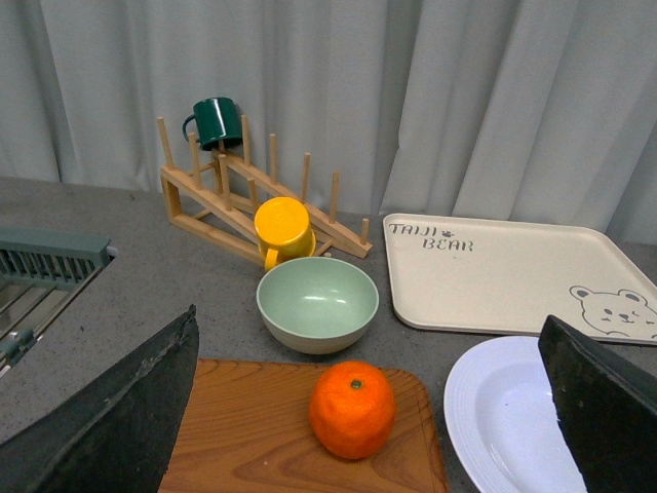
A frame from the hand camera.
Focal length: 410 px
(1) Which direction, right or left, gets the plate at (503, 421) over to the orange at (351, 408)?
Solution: left
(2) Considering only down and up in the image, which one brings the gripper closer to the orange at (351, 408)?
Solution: down
